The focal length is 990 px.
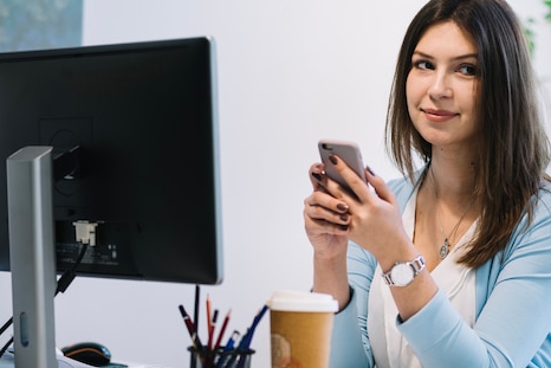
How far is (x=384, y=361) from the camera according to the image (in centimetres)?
162

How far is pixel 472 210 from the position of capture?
1716 millimetres

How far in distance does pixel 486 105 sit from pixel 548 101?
7.69 feet

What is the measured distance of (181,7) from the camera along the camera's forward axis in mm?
2499

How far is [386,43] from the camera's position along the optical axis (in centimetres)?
308

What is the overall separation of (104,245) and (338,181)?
342 millimetres

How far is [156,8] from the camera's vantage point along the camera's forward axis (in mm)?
2435

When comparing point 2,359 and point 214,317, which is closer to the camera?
point 214,317

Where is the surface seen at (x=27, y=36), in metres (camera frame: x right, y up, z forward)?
(-0.53, 0.32, 2.12)

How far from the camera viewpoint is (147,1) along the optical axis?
2.41 meters

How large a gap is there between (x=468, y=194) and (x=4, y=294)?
992 mm

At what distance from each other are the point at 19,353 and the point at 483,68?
86cm

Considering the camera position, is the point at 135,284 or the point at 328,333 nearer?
the point at 328,333

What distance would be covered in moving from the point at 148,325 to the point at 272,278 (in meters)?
0.45

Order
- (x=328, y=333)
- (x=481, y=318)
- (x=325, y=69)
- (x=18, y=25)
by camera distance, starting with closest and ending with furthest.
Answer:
(x=328, y=333)
(x=481, y=318)
(x=18, y=25)
(x=325, y=69)

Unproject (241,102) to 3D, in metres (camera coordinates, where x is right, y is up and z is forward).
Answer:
(-0.09, 0.22, 2.67)

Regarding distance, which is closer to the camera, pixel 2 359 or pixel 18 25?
pixel 2 359

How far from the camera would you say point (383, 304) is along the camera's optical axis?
5.37 feet

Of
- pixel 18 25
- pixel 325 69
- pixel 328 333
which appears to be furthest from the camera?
pixel 325 69

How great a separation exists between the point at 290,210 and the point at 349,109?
1.28 ft

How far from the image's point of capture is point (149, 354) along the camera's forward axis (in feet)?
8.08

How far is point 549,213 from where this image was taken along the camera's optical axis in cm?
160

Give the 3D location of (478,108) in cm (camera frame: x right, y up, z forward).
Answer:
(34, 13, 164)
